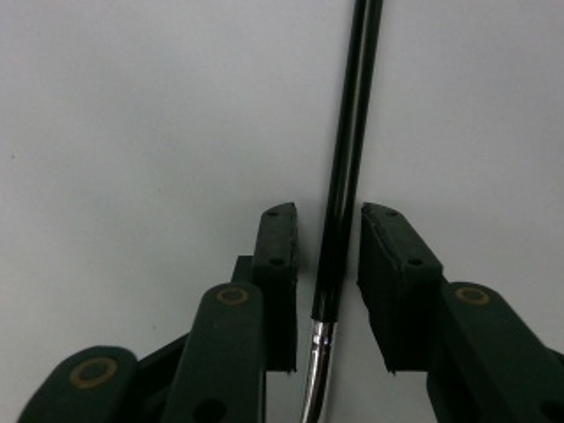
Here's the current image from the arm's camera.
Is distance camera to the silver ferrule at pixel (321, 353) smaller than 4 cm?
[1] Yes
[2] No

2

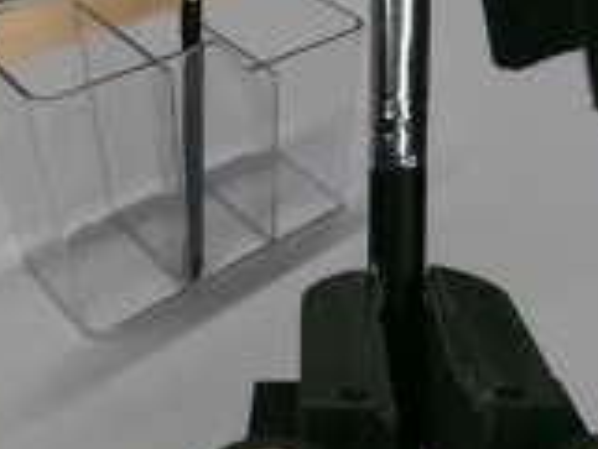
Is distance camera to the makeup brush at pixel (388, 109) smaller than 20 cm?
[1] No
[2] Yes

2

